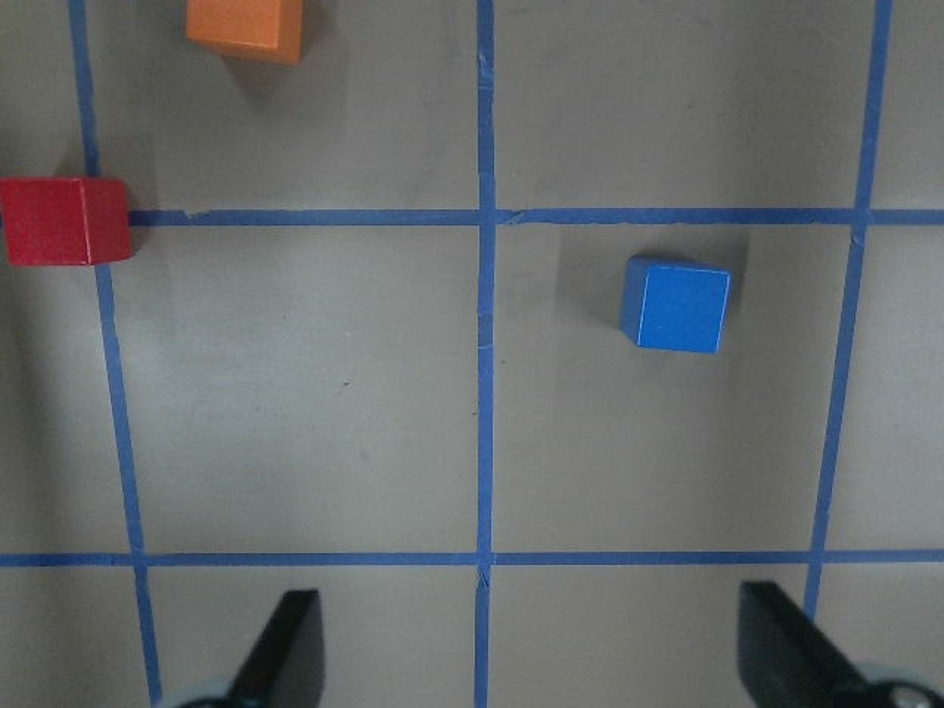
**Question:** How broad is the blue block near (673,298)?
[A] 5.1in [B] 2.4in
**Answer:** [B] 2.4in

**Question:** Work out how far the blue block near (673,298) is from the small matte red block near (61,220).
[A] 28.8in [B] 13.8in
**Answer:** [B] 13.8in

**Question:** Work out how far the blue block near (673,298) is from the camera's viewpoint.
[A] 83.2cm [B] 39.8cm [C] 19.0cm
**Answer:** [B] 39.8cm

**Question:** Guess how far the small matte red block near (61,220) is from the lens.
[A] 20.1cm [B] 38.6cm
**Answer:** [B] 38.6cm

